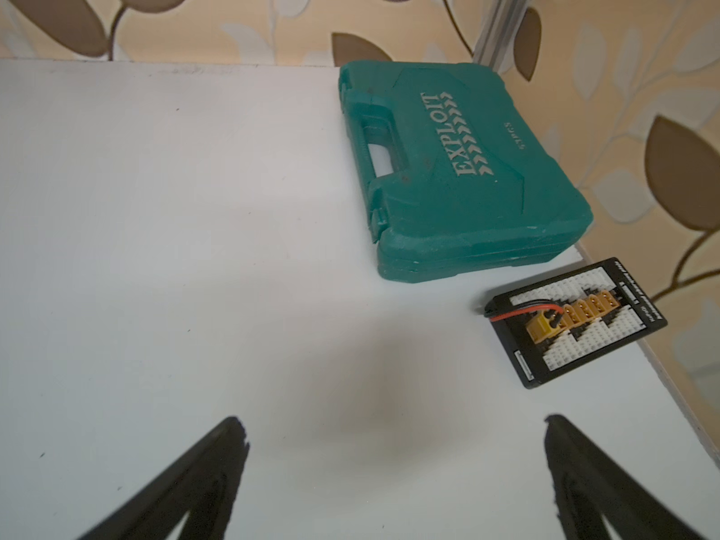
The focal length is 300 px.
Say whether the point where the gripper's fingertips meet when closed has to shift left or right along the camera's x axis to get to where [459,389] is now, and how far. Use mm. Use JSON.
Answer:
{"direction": "right", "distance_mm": 64}

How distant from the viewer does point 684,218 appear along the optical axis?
228 millimetres

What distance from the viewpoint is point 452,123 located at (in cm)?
30.1

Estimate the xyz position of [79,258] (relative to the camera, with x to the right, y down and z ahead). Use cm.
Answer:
(-21.3, -0.8, 25.3)

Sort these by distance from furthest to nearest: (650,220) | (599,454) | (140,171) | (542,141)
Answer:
(542,141) → (140,171) → (650,220) → (599,454)

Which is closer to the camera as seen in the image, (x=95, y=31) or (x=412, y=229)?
(x=412, y=229)

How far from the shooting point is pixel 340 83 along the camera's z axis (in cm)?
32.9

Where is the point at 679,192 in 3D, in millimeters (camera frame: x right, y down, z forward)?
(270, -61, 229)

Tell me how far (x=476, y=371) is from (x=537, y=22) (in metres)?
0.402

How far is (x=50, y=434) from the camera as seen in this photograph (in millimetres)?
193

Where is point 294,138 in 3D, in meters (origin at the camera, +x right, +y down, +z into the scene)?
(-0.072, -0.140, 0.351)

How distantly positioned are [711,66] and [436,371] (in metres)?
0.298

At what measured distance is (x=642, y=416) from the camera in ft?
0.717

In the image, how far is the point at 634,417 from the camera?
0.217m

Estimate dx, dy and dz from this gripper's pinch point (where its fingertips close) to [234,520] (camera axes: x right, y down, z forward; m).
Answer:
(-0.078, 0.079, 0.081)

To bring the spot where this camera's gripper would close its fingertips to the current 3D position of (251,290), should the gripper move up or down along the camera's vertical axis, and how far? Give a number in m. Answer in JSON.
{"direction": "up", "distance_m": 0.035}

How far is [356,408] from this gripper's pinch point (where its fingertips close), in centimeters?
12.0

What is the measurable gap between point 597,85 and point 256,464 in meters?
0.424

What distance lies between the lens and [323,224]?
0.288 metres

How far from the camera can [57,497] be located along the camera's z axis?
178 mm

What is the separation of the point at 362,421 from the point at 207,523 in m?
0.128

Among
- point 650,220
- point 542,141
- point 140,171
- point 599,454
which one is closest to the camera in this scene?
point 599,454

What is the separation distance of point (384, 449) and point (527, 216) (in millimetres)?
201

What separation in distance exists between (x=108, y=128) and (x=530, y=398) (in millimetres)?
459

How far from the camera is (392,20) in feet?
1.326

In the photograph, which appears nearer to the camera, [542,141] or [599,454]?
[599,454]

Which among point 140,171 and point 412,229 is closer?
point 412,229
